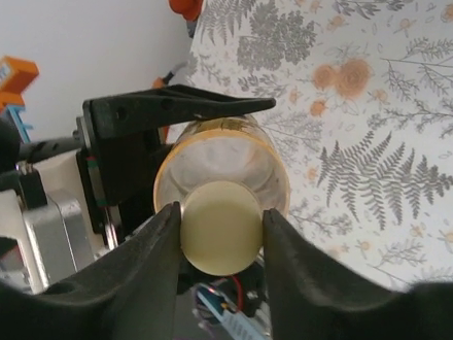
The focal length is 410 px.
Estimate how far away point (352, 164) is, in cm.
45.3
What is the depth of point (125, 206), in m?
0.25
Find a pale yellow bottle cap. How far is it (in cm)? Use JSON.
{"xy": [222, 214], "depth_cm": 14.1}
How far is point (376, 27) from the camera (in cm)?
44.5
